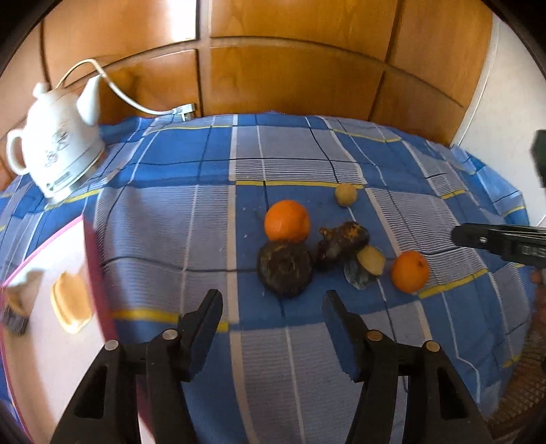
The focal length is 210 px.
If you moved straight from the lens to each object at the same pace, which trip, to the dark round fruit at (284, 267) or the small yellowish fruit at (346, 194), would be quicker?

the dark round fruit

If the dark round fruit at (284, 267) were put where the small yellowish fruit at (346, 194) is and the small yellowish fruit at (346, 194) where the dark round fruit at (284, 267) is, would the small yellowish fruit at (346, 194) be moving toward the camera?

yes

